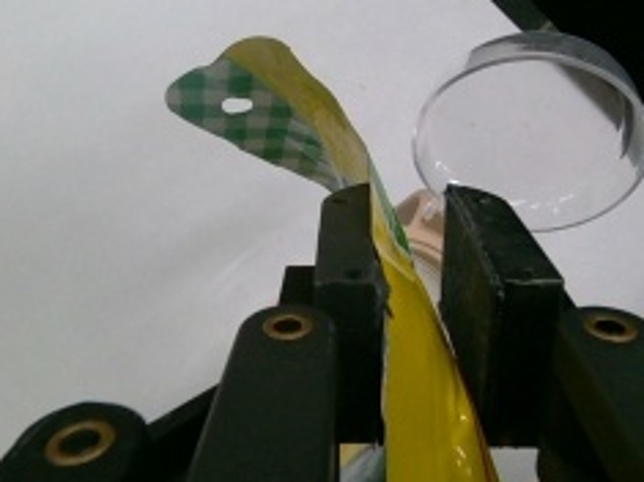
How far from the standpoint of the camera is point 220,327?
11.55 inches

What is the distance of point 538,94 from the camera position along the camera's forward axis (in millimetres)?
191

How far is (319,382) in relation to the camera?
65 millimetres

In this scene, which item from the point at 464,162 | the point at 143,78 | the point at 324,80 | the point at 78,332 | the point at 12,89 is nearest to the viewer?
the point at 464,162

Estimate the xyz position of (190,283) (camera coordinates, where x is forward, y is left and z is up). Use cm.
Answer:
(29.5, 6.4, -2.1)

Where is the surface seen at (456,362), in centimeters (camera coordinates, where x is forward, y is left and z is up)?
(9.1, -2.1, -1.9)

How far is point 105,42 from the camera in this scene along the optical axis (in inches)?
12.70

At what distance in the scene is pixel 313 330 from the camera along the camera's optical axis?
7.4 cm

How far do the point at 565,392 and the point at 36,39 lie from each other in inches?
12.60

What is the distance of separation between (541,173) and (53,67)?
0.24m

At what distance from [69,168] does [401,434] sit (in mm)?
259

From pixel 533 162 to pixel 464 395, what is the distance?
15.2cm

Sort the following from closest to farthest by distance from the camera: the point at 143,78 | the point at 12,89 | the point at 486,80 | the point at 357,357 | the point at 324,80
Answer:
the point at 357,357
the point at 486,80
the point at 12,89
the point at 143,78
the point at 324,80

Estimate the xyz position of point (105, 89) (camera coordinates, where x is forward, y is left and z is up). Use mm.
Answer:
(313, 112, 79)

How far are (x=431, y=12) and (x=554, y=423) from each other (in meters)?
0.40

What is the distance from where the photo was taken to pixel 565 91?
186 millimetres

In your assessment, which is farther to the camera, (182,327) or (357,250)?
(182,327)

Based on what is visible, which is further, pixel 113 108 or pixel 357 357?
pixel 113 108

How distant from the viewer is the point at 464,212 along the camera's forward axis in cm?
9.7

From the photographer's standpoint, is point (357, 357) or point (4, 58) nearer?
point (357, 357)

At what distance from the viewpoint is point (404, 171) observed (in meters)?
0.36

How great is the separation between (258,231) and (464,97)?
151 mm

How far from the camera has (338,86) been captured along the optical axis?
1.209 feet
